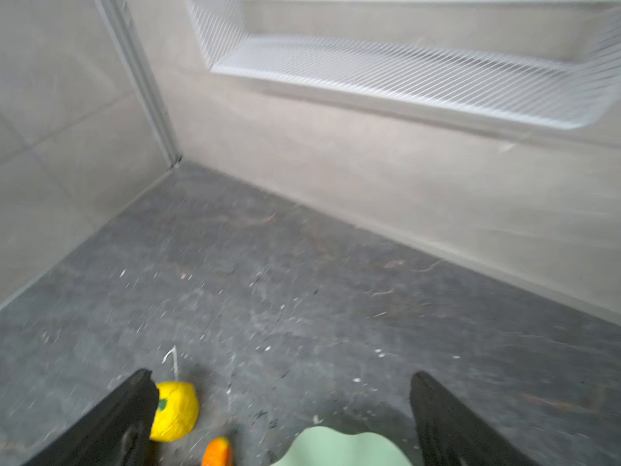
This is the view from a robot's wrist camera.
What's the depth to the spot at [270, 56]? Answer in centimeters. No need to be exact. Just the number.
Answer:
39
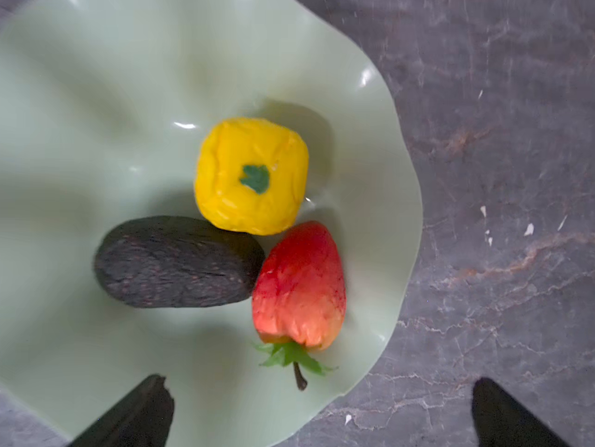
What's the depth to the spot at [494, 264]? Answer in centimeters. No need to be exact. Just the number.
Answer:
24
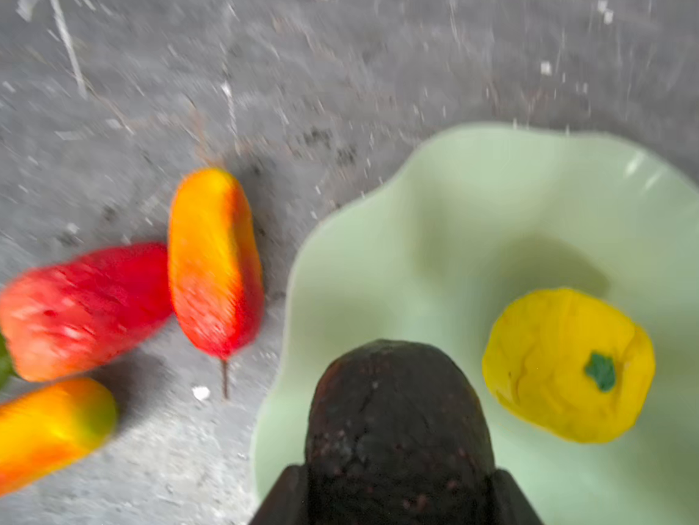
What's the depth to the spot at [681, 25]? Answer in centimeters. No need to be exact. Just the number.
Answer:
22
